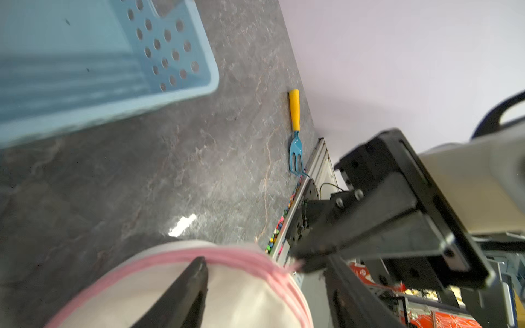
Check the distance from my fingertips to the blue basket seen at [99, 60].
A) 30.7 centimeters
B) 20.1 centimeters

B

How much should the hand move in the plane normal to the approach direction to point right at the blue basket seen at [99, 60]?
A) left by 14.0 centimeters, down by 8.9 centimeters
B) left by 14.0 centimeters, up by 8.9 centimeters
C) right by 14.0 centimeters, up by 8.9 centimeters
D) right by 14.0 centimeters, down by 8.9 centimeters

B

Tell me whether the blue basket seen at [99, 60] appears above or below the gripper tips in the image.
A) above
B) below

A

